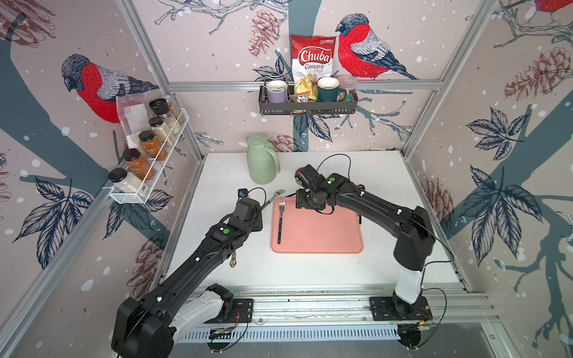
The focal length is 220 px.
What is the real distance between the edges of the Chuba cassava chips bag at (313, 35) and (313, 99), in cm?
22.5
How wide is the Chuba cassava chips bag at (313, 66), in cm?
18.4
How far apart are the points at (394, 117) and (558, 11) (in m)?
0.612
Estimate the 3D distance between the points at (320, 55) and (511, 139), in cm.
68.4
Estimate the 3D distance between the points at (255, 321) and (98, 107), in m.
0.833
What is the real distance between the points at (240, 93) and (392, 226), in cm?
86.2
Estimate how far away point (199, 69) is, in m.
0.902
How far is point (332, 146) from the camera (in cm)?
126.5
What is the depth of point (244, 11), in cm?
77.4
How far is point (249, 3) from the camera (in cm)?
76.0
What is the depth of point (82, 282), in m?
0.587
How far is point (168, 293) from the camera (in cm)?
42.7
